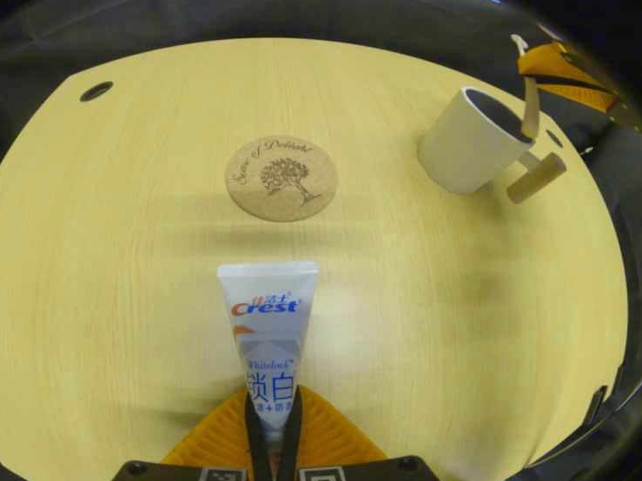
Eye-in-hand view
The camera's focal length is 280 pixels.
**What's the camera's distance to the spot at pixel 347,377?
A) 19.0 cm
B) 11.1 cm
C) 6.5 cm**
A

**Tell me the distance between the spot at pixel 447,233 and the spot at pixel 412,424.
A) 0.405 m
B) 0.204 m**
B

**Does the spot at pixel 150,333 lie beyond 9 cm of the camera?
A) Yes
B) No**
A

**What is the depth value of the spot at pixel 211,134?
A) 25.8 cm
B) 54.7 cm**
A

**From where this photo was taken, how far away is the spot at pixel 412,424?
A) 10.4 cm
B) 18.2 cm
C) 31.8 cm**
B

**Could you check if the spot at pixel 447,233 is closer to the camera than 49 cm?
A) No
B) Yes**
B

